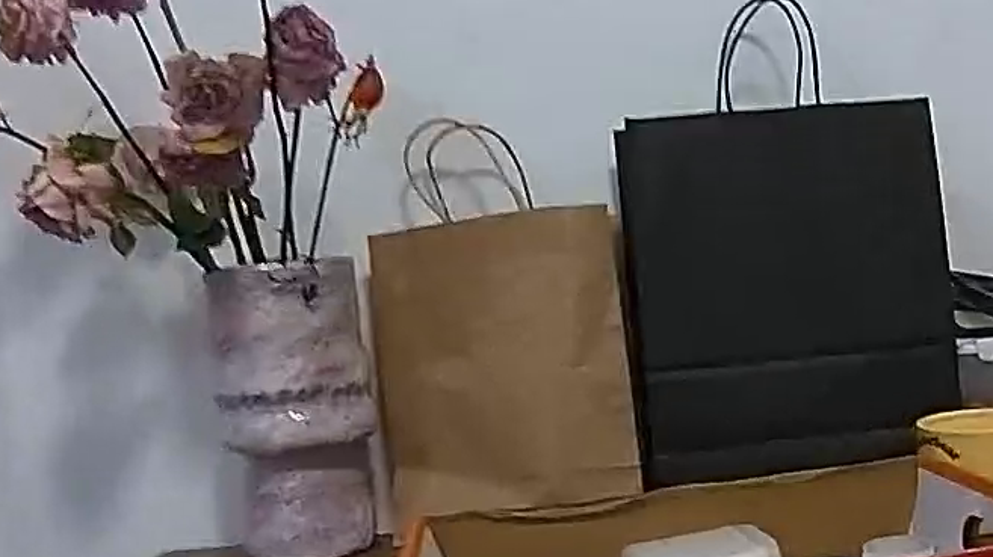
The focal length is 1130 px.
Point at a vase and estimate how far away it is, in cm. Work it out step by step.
Position in the image: (295, 400)
Endpoints: (219, 422), (372, 399)
Span in pixels = sqrt((372 - 219)^2 + (422 - 399)^2) = 155 px
Physical span ≈ 12.4 cm
Distance from the camera = focal length * physical span / span in pixels = 1130 * 12.4 / 155 = 90.4 cm
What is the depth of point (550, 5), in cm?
95.8
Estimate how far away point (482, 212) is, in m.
0.970
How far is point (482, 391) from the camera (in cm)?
91.5
